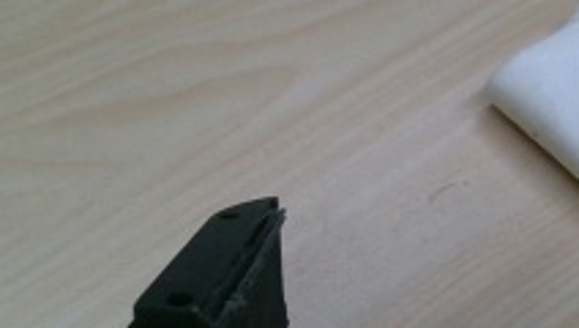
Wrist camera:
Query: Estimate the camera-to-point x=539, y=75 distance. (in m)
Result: 0.154
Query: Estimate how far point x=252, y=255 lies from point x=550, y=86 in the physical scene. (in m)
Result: 0.105
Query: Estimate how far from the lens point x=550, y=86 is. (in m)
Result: 0.152
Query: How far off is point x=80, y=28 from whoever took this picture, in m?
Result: 0.201
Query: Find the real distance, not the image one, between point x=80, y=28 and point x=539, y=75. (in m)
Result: 0.139
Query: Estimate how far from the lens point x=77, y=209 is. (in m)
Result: 0.161
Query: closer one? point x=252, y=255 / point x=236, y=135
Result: point x=252, y=255
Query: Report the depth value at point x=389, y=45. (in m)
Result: 0.188
